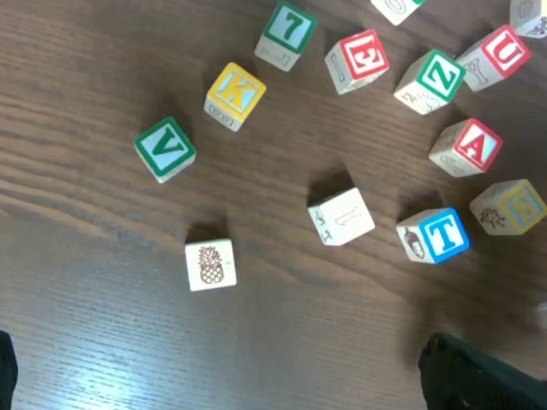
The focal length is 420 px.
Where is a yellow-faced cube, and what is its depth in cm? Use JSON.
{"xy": [235, 93], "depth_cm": 27.4}
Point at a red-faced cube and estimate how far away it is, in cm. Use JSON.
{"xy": [357, 63], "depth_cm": 28.5}
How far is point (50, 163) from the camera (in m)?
0.29
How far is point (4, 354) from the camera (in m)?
0.09
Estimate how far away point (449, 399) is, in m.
0.08
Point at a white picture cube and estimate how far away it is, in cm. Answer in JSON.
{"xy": [341, 215], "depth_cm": 27.7}
